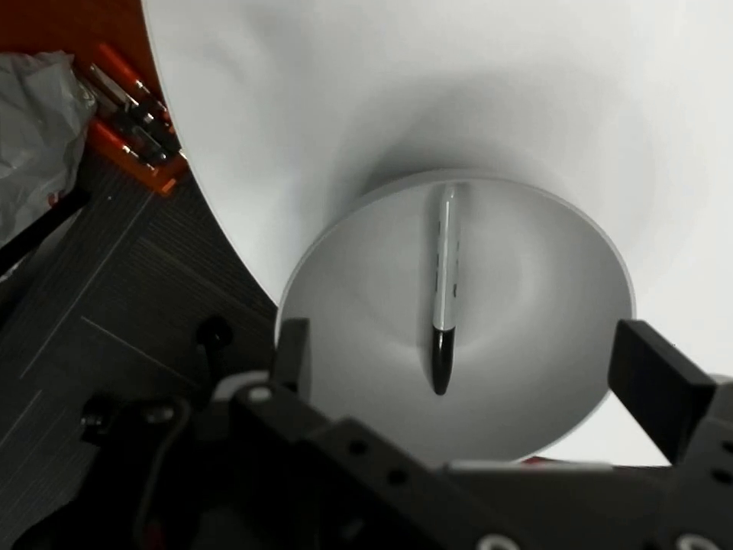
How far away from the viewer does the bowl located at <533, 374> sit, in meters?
Roughly 0.33m.
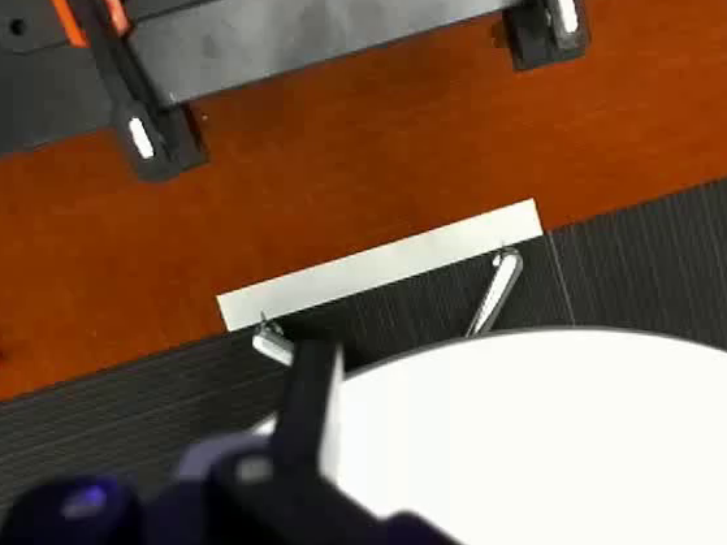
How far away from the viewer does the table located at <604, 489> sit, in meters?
Roughly 0.55m.
